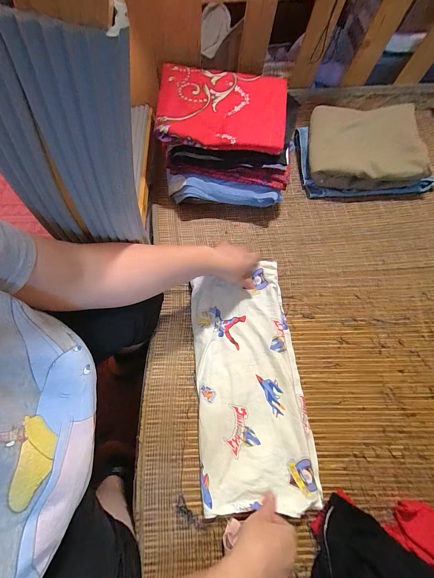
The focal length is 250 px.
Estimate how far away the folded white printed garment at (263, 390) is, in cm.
44.5
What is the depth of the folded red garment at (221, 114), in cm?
48.4
